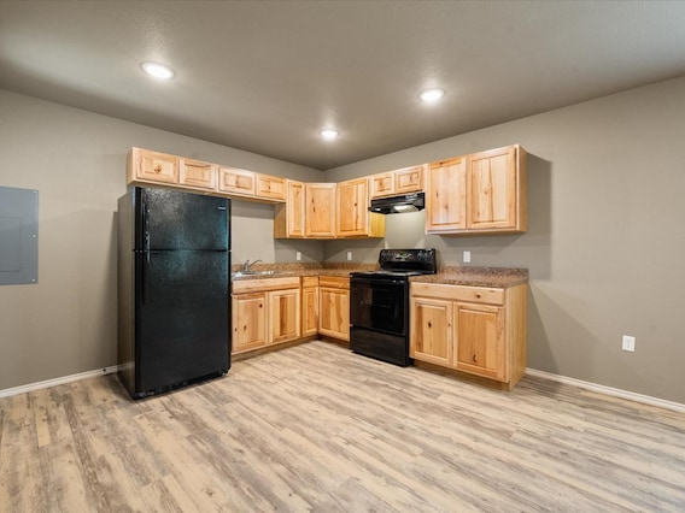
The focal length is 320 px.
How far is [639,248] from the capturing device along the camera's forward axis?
260cm

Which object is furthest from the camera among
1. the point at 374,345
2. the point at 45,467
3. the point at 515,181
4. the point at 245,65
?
the point at 374,345

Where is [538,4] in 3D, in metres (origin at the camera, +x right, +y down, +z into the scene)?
(1.08, -1.39, 1.74)

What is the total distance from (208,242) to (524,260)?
3.11 m

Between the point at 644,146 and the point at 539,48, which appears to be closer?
the point at 539,48

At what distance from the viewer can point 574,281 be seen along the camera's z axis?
2.90 meters

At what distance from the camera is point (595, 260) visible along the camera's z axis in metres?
2.80

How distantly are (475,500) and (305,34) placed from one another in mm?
2787

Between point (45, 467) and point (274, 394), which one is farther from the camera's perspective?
point (274, 394)

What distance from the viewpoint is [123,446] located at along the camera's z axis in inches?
79.7

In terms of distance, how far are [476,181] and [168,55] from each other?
280 centimetres

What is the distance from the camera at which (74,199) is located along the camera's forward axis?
9.99 ft

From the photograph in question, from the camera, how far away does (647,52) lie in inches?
84.0

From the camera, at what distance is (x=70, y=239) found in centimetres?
303

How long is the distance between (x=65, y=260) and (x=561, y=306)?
15.3ft

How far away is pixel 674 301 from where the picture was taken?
2455mm

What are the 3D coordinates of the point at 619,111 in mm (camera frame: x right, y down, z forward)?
(2374, -1245, 2691)

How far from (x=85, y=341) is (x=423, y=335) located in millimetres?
3312

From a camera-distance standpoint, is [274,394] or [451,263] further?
[451,263]

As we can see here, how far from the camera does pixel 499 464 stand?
1.81 m

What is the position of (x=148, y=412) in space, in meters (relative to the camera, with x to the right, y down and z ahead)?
(-1.47, 1.19, 2.45)

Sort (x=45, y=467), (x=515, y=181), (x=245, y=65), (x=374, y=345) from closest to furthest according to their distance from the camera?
1. (x=45, y=467)
2. (x=245, y=65)
3. (x=515, y=181)
4. (x=374, y=345)

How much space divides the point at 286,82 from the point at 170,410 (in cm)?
275
